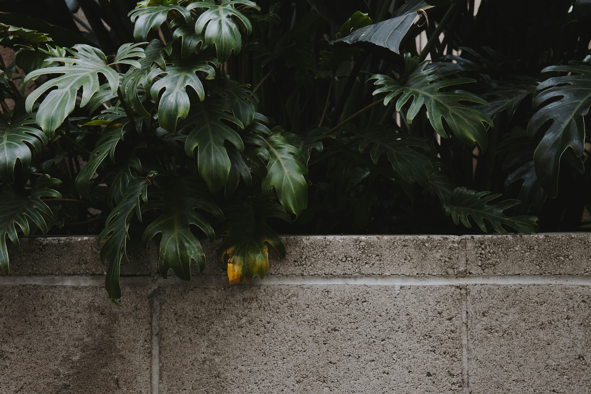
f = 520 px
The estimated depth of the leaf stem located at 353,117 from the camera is 75.7cm.
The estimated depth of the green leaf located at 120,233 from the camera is 65.1cm.
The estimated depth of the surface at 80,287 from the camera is 72.1cm.
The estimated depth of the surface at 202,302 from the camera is 70.6cm.
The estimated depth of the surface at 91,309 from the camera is 71.8cm.
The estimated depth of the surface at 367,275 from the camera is 69.2cm.
